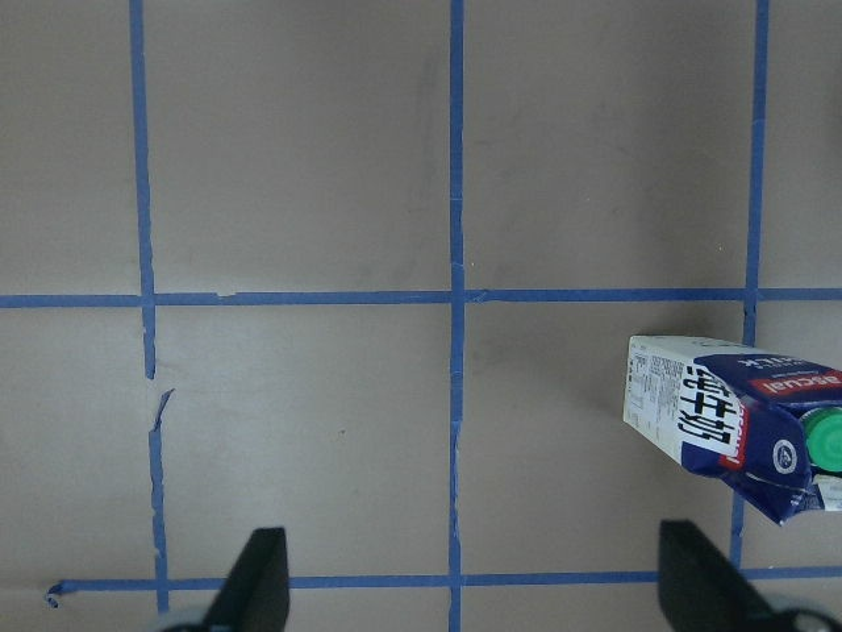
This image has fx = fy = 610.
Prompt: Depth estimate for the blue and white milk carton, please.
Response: I'd say 33cm.

